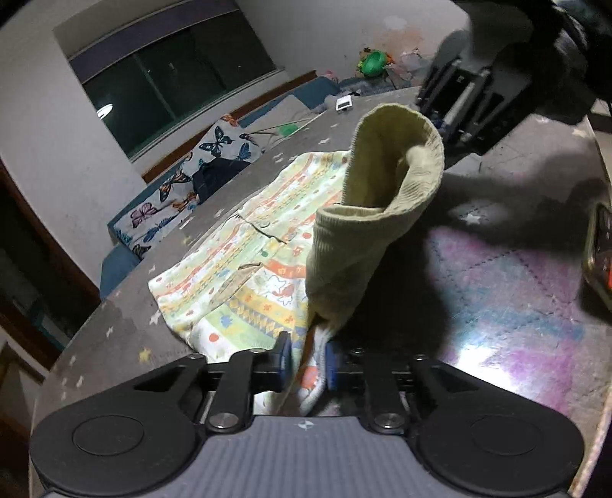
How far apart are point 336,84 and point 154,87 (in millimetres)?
1786

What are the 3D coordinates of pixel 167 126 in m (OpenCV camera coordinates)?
(-1.342, -1.376, 2.249)

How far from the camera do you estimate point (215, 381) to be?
0.089 metres

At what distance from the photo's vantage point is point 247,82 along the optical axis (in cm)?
261.9

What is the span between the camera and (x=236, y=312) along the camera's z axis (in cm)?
21.2

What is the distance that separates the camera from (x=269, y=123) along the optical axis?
1921mm

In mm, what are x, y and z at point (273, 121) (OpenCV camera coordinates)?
(-257, -1123, 1932)

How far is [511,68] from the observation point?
0.317 ft

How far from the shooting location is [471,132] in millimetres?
134

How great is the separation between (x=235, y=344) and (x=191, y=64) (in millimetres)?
3166

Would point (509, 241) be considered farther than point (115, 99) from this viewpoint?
No

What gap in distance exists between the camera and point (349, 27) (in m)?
1.794

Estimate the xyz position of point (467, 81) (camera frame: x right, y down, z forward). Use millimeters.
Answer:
(112, -132, 144)

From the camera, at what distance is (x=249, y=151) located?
184.1 cm

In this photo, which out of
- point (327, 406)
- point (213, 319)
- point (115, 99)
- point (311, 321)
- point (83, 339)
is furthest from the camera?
point (115, 99)

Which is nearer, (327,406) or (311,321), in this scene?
(327,406)

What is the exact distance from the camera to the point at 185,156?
183.2 cm

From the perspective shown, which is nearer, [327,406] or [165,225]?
[327,406]

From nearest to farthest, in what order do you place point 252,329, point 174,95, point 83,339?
point 252,329, point 83,339, point 174,95

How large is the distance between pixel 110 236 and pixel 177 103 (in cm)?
154.6

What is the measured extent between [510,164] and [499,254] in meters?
0.127

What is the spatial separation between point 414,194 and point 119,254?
63.98 inches

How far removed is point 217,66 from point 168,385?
10.869 feet
